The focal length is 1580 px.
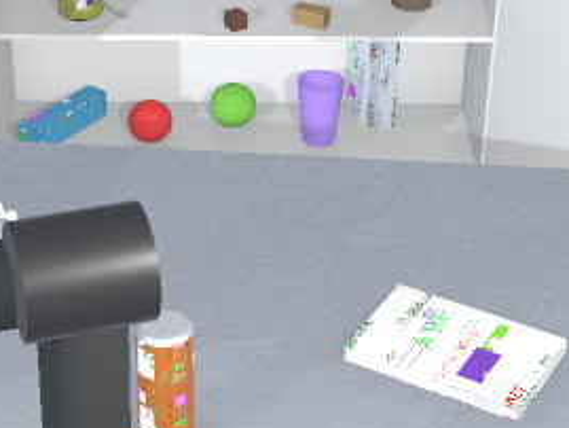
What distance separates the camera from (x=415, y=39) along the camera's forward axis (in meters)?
2.49

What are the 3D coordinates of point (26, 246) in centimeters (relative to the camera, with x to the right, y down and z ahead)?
(-16.5, 2.1, 100.4)

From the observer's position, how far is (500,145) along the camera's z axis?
2.54 metres

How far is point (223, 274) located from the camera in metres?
1.71

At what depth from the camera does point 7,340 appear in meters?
1.61

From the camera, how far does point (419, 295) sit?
5.450ft

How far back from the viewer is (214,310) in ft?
5.44

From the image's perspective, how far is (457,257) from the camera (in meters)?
1.75

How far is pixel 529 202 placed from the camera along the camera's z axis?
1848mm

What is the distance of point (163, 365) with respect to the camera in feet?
4.60
